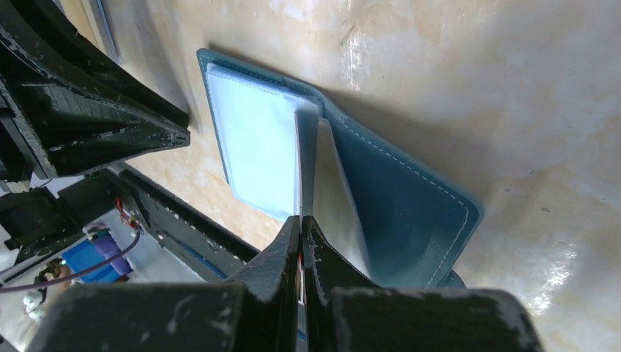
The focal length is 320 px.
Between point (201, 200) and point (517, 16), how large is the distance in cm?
28.3

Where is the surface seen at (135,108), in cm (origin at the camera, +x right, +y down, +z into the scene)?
(-10.3, -4.1, 18.4)

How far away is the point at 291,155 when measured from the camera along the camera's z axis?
0.161 metres

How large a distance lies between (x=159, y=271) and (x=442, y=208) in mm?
662

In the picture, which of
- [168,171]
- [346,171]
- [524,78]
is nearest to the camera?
[524,78]

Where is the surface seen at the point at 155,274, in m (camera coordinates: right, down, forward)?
(-0.350, 0.218, 0.710)

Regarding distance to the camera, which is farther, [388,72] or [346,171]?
[346,171]

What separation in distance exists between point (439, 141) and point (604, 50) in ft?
0.165

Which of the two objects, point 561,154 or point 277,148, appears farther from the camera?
point 277,148

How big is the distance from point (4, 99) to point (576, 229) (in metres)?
0.240

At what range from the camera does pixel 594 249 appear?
0.103 metres

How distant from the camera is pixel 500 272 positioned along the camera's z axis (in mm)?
131

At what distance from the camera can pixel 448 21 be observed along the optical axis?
0.310 feet

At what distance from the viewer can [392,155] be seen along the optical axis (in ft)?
0.421

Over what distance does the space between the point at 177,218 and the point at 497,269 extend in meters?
0.350

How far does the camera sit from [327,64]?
130mm

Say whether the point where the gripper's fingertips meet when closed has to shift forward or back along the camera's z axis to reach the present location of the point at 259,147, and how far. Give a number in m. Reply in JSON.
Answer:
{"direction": "forward", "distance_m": 0.024}

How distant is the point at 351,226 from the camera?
5.91 inches

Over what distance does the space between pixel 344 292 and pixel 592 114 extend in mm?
94

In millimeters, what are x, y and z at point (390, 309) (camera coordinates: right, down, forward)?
(8, 13, 32)

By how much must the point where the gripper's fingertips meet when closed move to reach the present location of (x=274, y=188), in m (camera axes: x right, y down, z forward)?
(-0.017, -0.014, 0.036)

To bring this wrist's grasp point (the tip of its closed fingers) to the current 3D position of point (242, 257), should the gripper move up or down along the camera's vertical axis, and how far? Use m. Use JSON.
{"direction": "down", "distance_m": 0.059}

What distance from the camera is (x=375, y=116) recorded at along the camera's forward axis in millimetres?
129

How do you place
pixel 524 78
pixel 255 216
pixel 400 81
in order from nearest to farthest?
pixel 524 78 → pixel 400 81 → pixel 255 216

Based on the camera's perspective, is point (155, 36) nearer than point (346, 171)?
No

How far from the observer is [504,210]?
11.5 centimetres

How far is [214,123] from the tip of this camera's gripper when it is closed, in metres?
0.084
